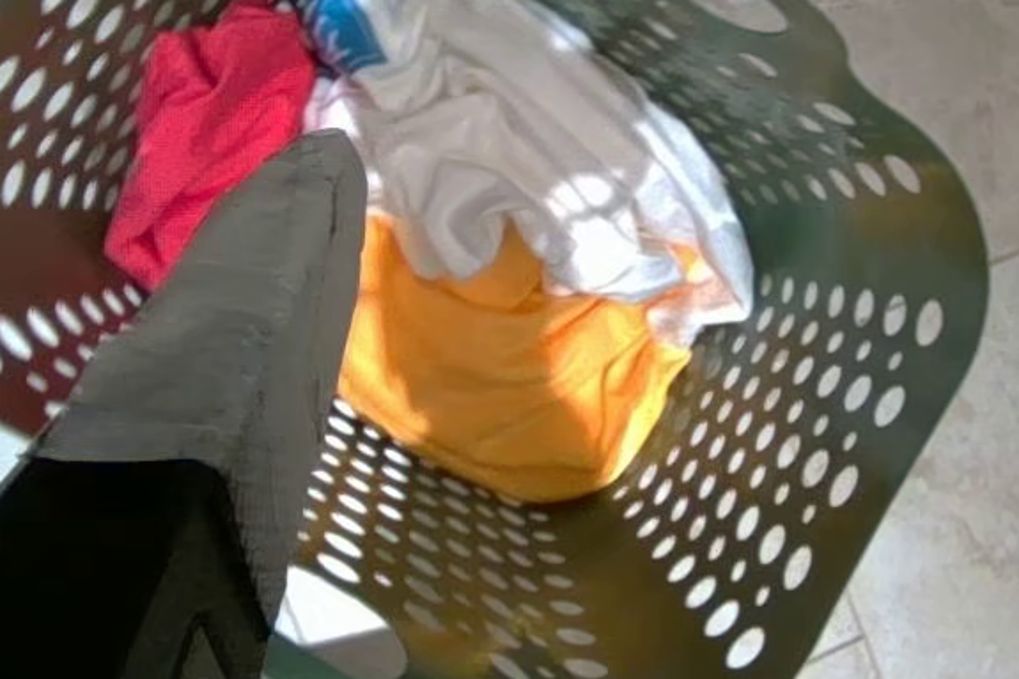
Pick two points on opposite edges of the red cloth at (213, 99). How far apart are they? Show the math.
Real span ≈ 12.4 cm
Endpoints: (117, 204), (293, 14)
Span in the image = sqrt((293 - 117)^2 + (204 - 14)^2) = 259 px
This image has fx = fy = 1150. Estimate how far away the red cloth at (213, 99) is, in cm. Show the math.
Distance = focal length * real span / span in the image = 1150 * 12.4 / 259 = 55.1 cm
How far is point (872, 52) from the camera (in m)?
0.769
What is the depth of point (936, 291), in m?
0.484
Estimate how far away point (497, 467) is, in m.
0.636
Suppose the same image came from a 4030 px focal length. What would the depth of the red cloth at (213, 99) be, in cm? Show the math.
Distance = focal length * real span / span in the image = 4030 * 12.4 / 259 = 192.9 cm
